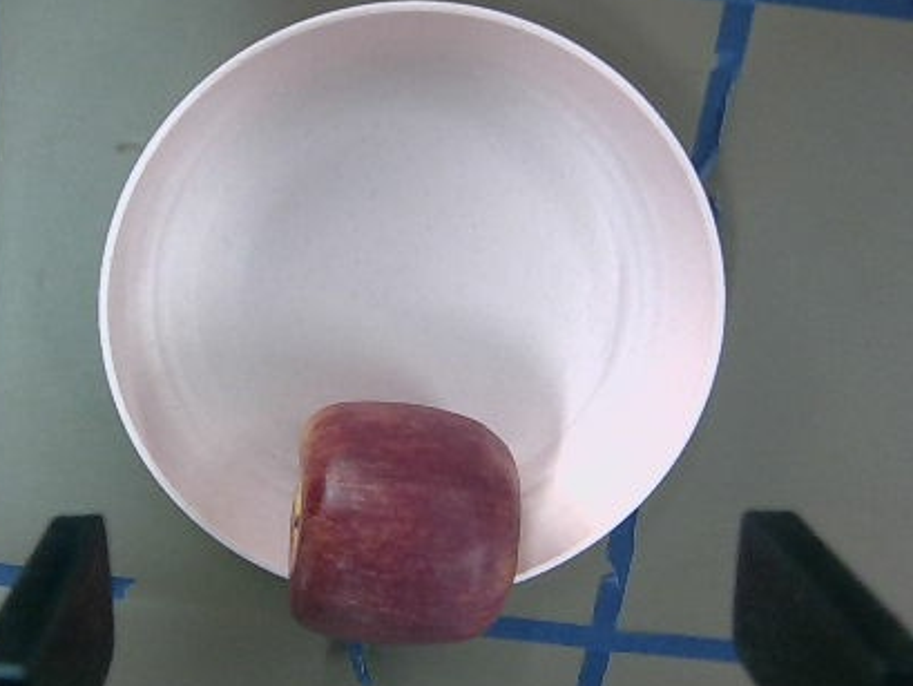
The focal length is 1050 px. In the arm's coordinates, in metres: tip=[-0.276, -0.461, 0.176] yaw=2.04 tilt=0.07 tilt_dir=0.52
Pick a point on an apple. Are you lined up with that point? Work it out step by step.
Apple: pixel (405, 521)
Going straight down, the gripper lands at: (389, 240)
Offset right in the picture: about 0.002 m
Offset up in the picture: about -0.064 m
Picture right, in the arm's axes = (cos(yaw), sin(yaw)) = (cos(2.04), sin(2.04)) = (-0.452, 0.892)
Picture up, in the arm's axes = (-sin(yaw), cos(yaw)) = (-0.892, -0.452)
Move = offset right * picture right + offset up * picture up = 0.002 * (-0.452, 0.892) + (-0.064) * (-0.892, -0.452) = (0.056, 0.031) m
New position = tip + move = (-0.276, -0.461) + (0.056, 0.031) = (-0.220, -0.430) m
Length of the move = sqrt(0.056^2 + 0.031^2) = 0.064 m
Lined up (within 0.02 m)? 0.064 >= 0.02, so no
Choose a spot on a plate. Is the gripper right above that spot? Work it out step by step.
Plate: pixel (393, 197)
Going straight down, the gripper lands at: (389, 240)
Offset right in the picture: about 0.001 m
Offset up in the picture: about 0.014 m
Picture right, in the arm's axes = (cos(yaw), sin(yaw)) = (cos(2.04), sin(2.04)) = (-0.452, 0.892)
Picture up, in the arm's axes = (-sin(yaw), cos(yaw)) = (-0.892, -0.452)
Move = offset right * picture right + offset up * picture up = 0.001 * (-0.452, 0.892) + 0.014 * (-0.892, -0.452) = (-0.013, -0.005) m
New position = tip + move = (-0.276, -0.461) + (-0.013, -0.005) = (-0.289, -0.466) m
Length of the move = sqrt((-0.013)^2 + (-0.005)^2) = 0.014 m
Lined up (within 0.02 m)? 0.014 < 0.02, so yes
